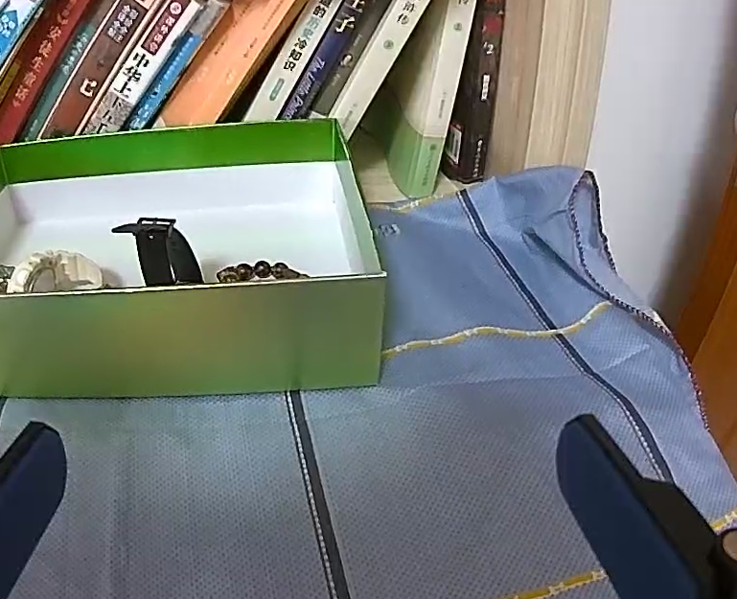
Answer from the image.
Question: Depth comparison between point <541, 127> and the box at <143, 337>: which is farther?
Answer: point <541, 127>

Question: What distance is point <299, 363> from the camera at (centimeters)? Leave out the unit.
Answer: 29.6

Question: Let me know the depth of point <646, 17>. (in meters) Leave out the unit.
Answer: 0.410

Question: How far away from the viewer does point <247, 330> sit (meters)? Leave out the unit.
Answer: 0.276

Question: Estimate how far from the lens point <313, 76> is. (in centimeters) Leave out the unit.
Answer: 41.3

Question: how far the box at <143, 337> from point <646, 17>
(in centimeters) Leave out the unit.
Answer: 44.6

